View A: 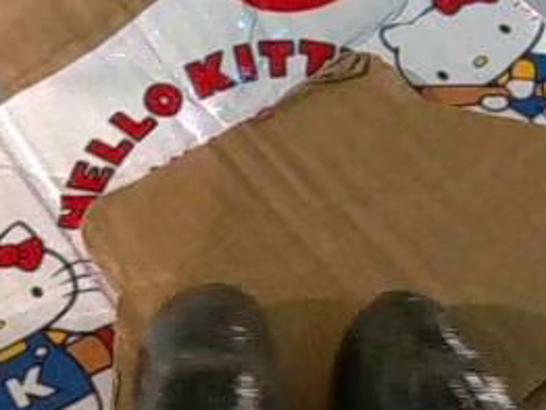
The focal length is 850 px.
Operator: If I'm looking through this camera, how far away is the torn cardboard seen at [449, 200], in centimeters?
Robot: 12.3
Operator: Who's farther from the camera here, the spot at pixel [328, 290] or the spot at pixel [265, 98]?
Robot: spot at pixel [265, 98]
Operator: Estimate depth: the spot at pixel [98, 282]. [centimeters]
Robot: 12.0
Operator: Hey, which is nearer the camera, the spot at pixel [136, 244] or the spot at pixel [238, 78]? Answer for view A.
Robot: spot at pixel [136, 244]
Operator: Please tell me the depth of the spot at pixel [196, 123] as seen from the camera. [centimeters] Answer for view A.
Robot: 13.7
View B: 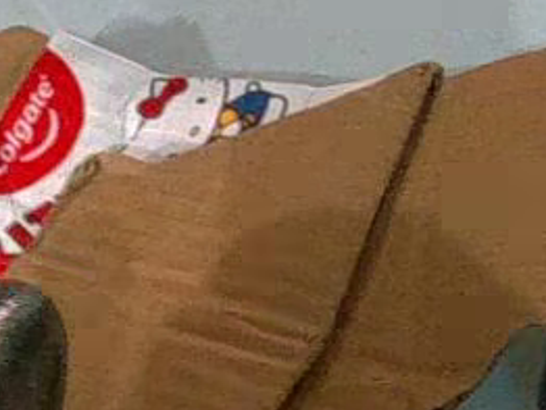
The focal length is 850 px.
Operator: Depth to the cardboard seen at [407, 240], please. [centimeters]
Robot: 11.2
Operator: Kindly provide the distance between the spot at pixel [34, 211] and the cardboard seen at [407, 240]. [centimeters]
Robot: 7.4
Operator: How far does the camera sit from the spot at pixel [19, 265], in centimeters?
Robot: 14.7
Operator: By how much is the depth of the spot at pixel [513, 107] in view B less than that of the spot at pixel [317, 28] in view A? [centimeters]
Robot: 3.2
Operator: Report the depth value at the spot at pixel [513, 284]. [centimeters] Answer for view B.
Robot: 10.0
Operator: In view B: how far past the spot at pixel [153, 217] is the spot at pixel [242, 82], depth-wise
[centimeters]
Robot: 2.4
